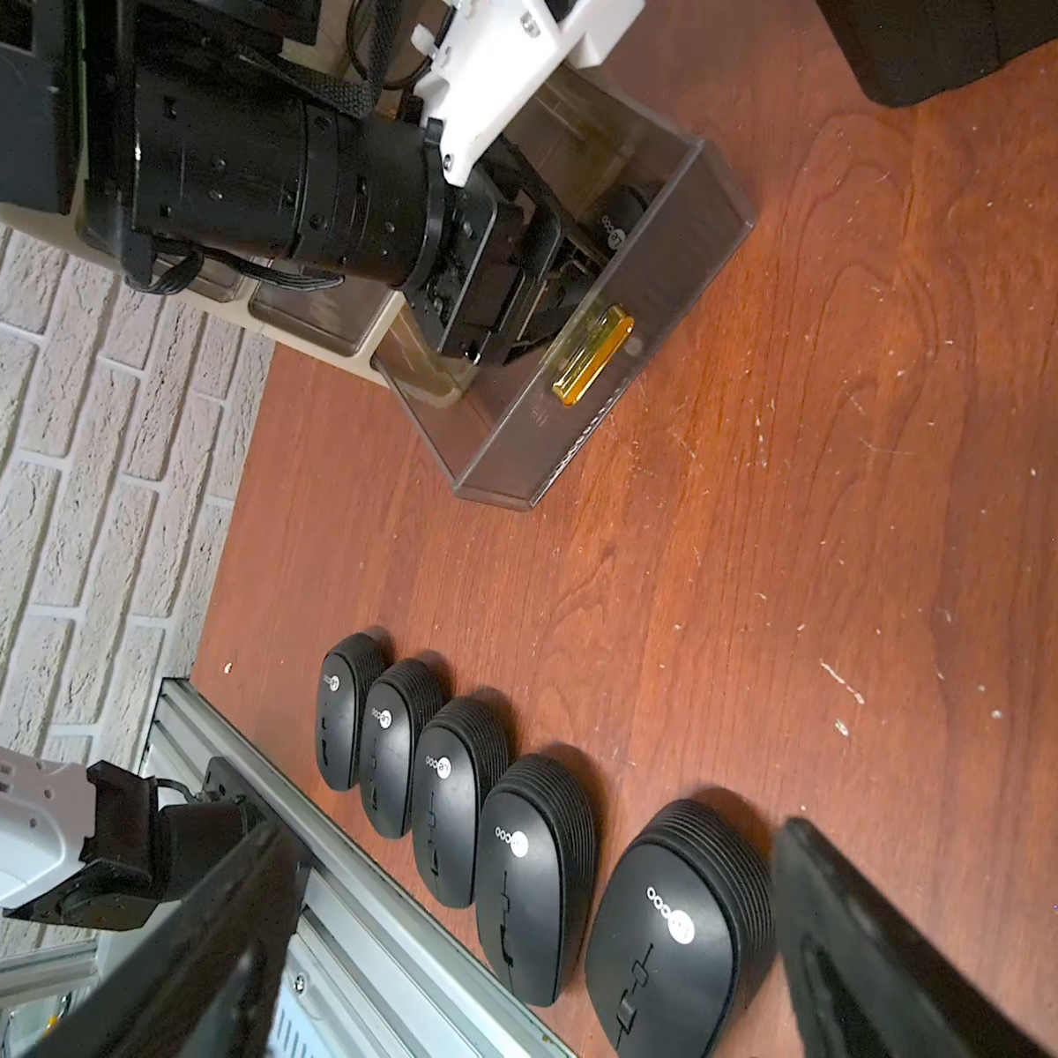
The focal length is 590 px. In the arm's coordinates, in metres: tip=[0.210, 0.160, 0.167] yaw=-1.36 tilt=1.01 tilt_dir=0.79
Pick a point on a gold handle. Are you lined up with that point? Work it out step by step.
Gold handle: at (594, 359)
Spot straight below the gripper: (848, 794)
Error right in the image ≈ -0.078 m
Error up in the image ≈ 0.181 m
Image right, in the arm's axes = (cos(yaw), sin(yaw)) = (cos(-1.36), sin(-1.36)) = (0.209, -0.978)
Image up, in the arm's axes = (-sin(yaw), cos(yaw)) = (0.978, 0.209)
Move = error right × image right + error up × image up = -0.078 × (0.209, -0.978) + 0.181 × (0.978, 0.209) = (0.161, 0.114) m
Target = tip + move = (0.210, 0.160) + (0.161, 0.114) = (0.371, 0.274) m
Length of the move = √(0.161² + 0.114²) = 0.197 m
Lined up (within 0.02 m)? 0.197 ≥ 0.02, so no
